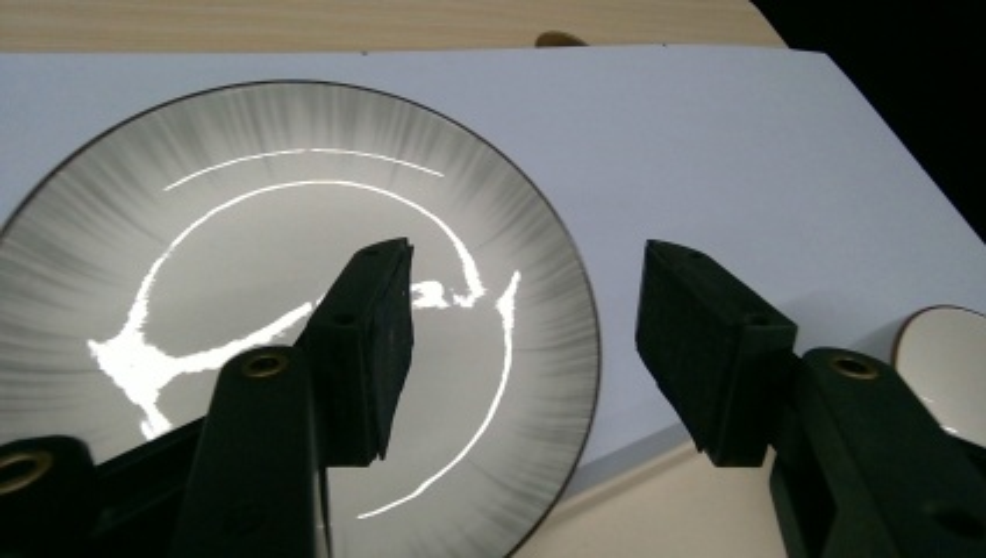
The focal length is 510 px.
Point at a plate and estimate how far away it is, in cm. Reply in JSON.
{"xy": [180, 242], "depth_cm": 17.3}
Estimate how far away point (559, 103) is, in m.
0.277
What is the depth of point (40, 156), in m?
0.180
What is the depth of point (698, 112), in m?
0.317
